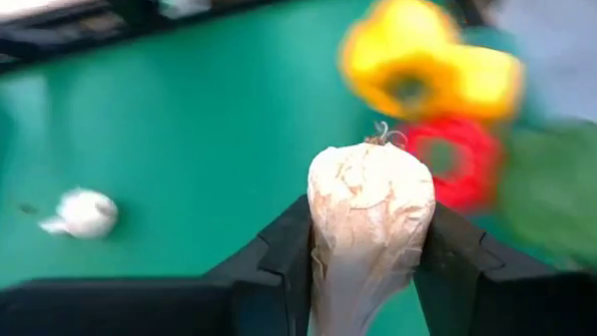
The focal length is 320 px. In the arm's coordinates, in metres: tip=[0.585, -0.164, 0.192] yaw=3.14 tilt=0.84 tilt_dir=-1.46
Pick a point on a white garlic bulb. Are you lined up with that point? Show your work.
White garlic bulb: pixel (367, 216)
Where the gripper would land if lowered vertically: (351, 209)
Offset right in the image ≈ 0.004 m
Offset up in the image ≈ -0.010 m
Image right, in the arm's axes = (cos(yaw), sin(yaw)) = (cos(3.14), sin(3.14)) = (-1.000, 0.002)
Image up, in the arm's axes = (-sin(yaw), cos(yaw)) = (-0.002, -1.000)
Move = offset right × image right + offset up × image up = 0.004 × (-1.000, 0.002) + (-0.010) × (-0.002, -1.000) = (-0.004, 0.010) m
Goal = tip + move = (0.585, -0.164) + (-0.004, 0.010) = (0.581, -0.154) m
Distance to move = √((-0.004)² + 0.010²) = 0.011 m
Lined up (within 0.02 m)? 0.011 < 0.02, so yes
